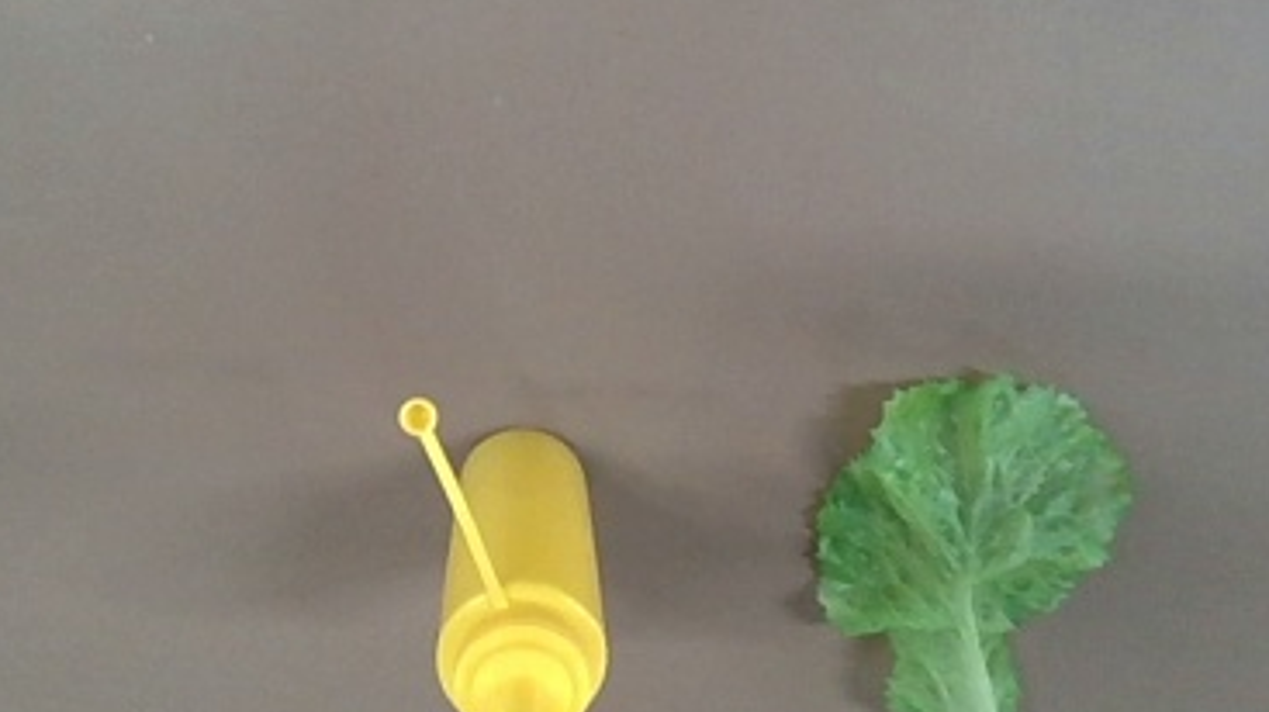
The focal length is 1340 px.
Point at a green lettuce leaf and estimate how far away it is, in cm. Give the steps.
Location: (990, 495)
Edge pixels: (818, 537), (1049, 609)
Apparent size = √((1049 − 818)² + (609 − 537)²) = 242 px
True size ≈ 9.4 cm
Depth = focal length × true size ÷ apparent size = 1340 × 9.4 ÷ 242 = 52.0 cm
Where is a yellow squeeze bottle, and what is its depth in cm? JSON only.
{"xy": [520, 654], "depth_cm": 35.7}
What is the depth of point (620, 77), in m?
0.470
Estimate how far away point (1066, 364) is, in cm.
50.4
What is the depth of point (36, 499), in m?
0.499
